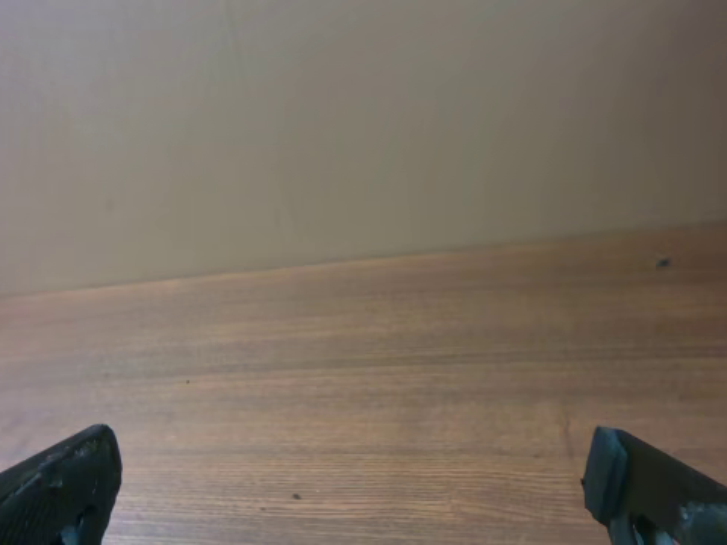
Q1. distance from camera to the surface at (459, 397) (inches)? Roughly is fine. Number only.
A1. 15

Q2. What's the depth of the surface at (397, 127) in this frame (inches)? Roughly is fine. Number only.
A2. 22

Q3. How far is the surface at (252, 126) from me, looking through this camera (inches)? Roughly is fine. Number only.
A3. 23

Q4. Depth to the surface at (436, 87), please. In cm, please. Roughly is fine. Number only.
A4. 54

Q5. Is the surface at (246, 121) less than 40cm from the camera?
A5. No

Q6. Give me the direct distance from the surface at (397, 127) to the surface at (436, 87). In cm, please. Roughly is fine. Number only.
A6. 6

